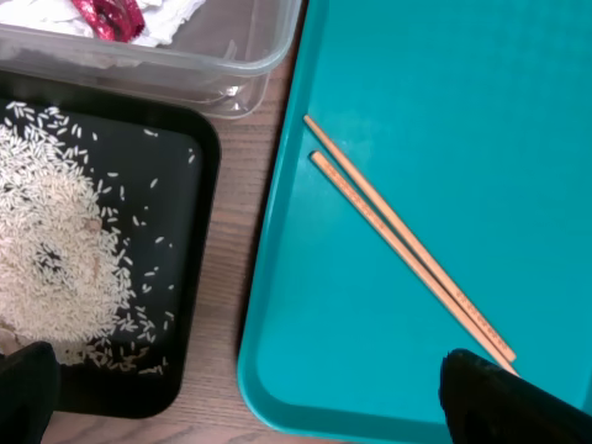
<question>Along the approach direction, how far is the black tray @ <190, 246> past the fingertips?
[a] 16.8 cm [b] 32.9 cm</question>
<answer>[a]</answer>
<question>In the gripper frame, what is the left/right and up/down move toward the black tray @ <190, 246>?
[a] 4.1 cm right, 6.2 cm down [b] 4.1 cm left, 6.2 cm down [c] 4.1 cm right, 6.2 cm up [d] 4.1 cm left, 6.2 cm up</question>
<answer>[b]</answer>
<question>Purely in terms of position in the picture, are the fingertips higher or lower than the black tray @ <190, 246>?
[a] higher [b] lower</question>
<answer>[b]</answer>
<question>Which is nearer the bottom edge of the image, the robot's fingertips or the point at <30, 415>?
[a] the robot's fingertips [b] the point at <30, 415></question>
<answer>[b]</answer>
